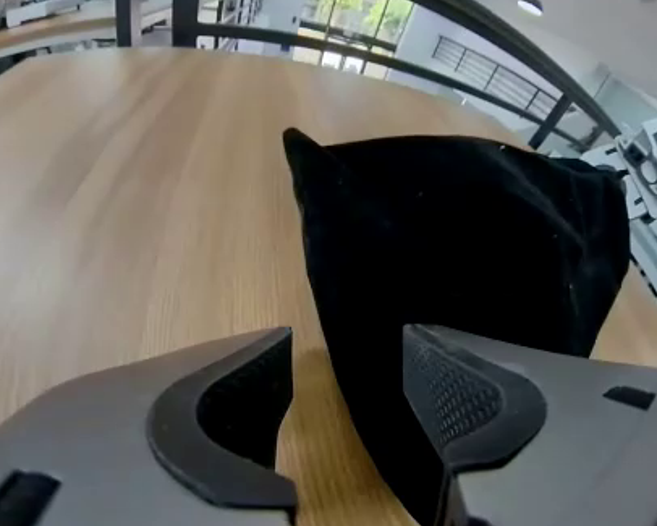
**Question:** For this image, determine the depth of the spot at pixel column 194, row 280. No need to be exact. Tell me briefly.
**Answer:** The z-distance from the camera to the spot at pixel column 194, row 280 is 12 centimeters.

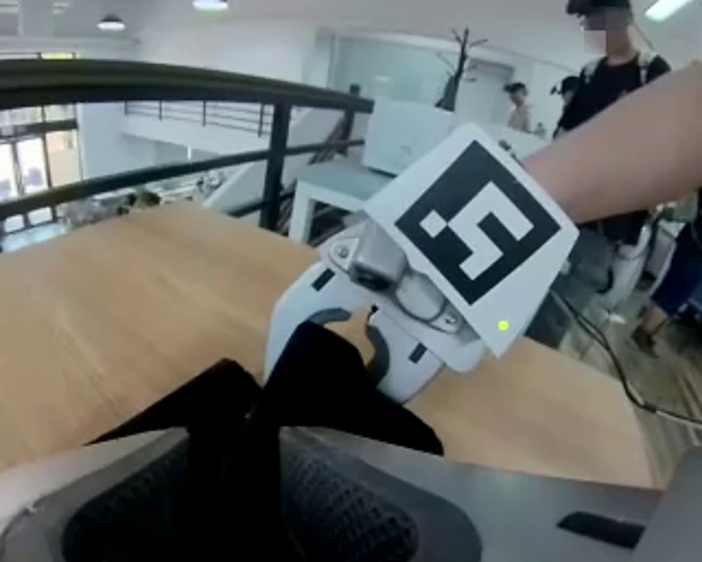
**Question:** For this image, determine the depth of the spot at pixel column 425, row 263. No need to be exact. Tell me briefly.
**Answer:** The z-distance from the camera to the spot at pixel column 425, row 263 is 16 centimeters.

